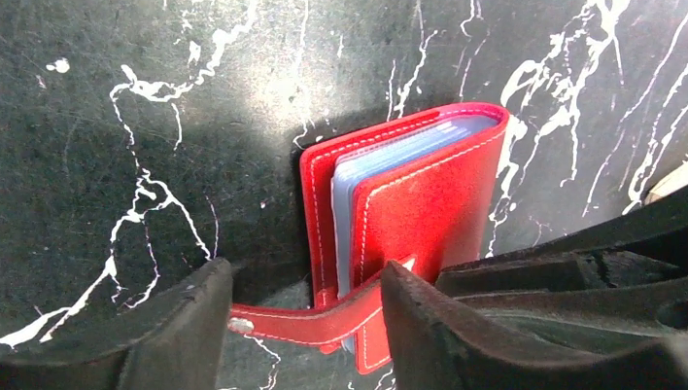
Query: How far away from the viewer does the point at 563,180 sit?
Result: 23.1 cm
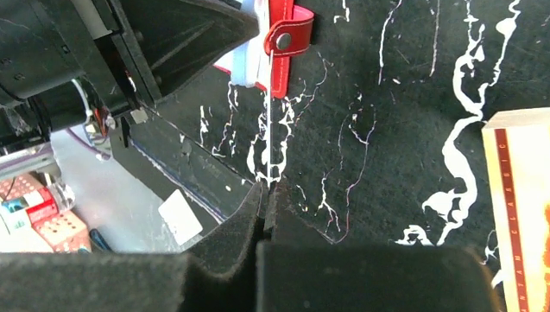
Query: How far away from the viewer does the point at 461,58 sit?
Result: 17.0 cm
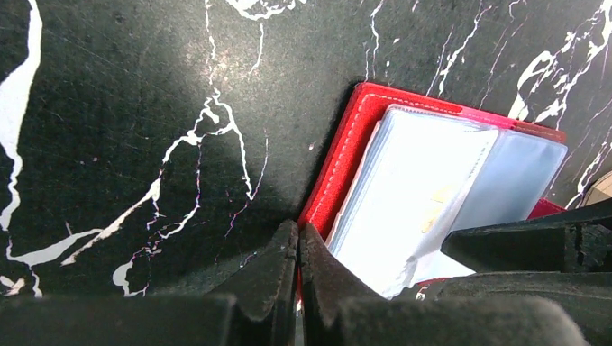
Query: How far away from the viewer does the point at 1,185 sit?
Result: 9.1 cm
